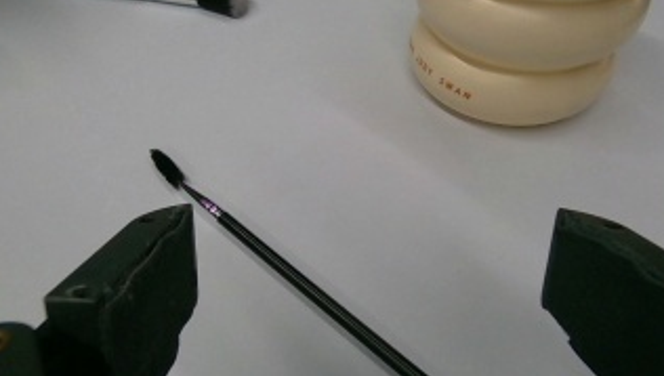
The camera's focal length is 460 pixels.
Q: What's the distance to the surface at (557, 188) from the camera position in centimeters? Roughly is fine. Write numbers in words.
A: twenty centimetres
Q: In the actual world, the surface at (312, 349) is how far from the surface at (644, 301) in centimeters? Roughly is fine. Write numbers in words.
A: eleven centimetres
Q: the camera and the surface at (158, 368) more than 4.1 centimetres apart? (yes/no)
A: yes
